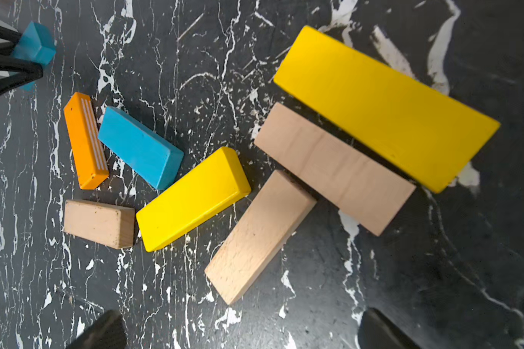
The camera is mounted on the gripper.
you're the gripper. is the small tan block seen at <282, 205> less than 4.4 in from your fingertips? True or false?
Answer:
True.
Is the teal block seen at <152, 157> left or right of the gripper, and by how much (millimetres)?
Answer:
From here, 68 mm to the left.
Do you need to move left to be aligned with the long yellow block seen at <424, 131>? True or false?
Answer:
False.
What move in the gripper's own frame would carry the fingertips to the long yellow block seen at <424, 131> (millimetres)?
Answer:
The hand-frame displacement from the fingertips to the long yellow block seen at <424, 131> is 72 mm to the right, 57 mm up and 37 mm forward.
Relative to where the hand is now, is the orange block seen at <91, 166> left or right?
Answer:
The answer is left.
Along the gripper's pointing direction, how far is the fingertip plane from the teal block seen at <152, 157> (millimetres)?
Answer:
The teal block seen at <152, 157> is 111 mm ahead.
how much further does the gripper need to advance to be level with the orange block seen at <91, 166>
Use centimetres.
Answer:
14.8 cm along the approach axis.
